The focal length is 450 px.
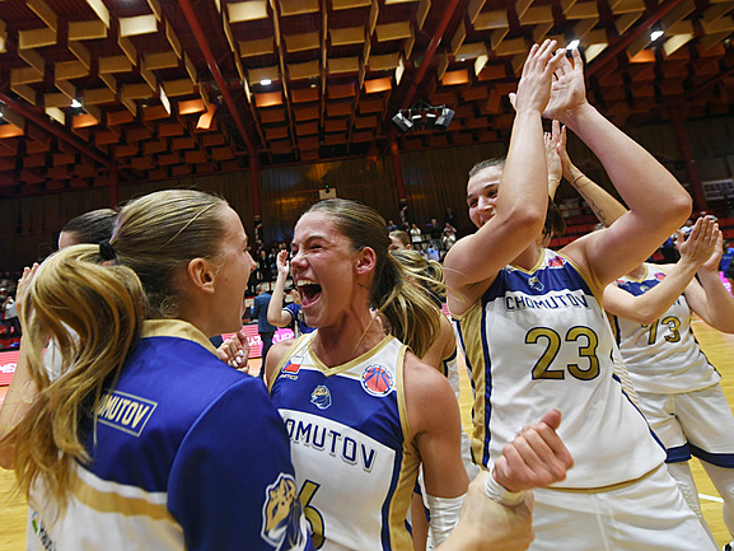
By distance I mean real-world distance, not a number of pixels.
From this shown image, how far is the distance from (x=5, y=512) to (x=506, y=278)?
4069 mm

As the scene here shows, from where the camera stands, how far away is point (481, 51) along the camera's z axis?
9969 mm

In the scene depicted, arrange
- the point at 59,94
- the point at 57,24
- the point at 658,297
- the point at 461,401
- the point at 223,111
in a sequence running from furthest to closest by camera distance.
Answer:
the point at 223,111
the point at 59,94
the point at 57,24
the point at 461,401
the point at 658,297

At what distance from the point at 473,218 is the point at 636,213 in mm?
541

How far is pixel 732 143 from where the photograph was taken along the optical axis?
17.3 m

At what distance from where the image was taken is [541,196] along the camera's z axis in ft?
3.69

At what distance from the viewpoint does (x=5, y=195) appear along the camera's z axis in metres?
16.7

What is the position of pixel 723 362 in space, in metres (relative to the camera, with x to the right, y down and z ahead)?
(4.59, 1.11, 5.71)

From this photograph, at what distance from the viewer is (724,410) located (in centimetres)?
210

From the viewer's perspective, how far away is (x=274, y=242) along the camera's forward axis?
15.9 meters

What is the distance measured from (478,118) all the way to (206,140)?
8.51m

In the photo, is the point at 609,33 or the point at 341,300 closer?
the point at 341,300

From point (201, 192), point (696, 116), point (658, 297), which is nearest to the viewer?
point (201, 192)

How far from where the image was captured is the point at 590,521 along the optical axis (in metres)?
1.23

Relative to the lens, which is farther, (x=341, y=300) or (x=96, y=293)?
(x=341, y=300)

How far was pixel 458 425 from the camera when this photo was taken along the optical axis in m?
1.16

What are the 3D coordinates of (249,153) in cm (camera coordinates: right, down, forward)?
(-390, -408, 1510)

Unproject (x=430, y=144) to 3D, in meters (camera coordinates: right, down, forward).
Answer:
(2.40, -4.94, 16.90)

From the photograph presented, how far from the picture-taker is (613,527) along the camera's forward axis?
1.22m

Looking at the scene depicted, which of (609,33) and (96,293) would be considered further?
(609,33)

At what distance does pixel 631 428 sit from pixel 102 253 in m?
1.48

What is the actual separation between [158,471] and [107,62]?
33.8 ft

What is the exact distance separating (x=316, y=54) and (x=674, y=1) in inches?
291
